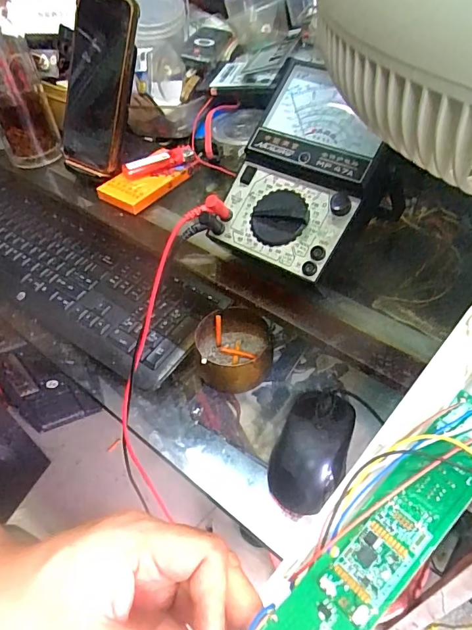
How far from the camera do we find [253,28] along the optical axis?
553 millimetres

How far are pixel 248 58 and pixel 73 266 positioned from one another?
33.5cm

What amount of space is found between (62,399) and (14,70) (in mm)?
823

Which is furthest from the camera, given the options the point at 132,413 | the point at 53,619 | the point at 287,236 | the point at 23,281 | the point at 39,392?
the point at 39,392

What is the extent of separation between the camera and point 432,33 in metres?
0.411

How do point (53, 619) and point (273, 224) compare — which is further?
point (273, 224)

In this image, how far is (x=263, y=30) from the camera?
22.07 inches

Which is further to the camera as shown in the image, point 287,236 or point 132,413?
point 132,413

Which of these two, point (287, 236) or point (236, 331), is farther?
point (236, 331)

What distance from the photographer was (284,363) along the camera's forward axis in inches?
18.65

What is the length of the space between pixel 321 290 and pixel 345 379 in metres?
0.129

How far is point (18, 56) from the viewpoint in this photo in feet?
1.741

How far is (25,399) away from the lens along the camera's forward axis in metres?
1.101

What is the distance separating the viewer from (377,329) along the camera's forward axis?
34.6 centimetres

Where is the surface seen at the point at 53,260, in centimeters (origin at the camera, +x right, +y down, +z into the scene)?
(-23.7, -7.0, 58.5)

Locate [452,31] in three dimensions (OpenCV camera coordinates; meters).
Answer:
(0.202, -0.264, 0.420)

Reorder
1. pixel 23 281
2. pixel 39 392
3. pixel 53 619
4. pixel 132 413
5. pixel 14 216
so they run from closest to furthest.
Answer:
pixel 53 619 < pixel 132 413 < pixel 23 281 < pixel 14 216 < pixel 39 392

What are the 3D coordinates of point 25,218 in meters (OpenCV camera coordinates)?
(-0.303, -0.139, 0.649)

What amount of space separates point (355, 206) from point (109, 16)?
0.348m

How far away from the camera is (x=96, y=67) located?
573 millimetres

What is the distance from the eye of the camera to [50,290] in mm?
554

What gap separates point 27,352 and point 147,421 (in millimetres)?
630

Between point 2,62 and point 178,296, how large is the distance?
322 mm
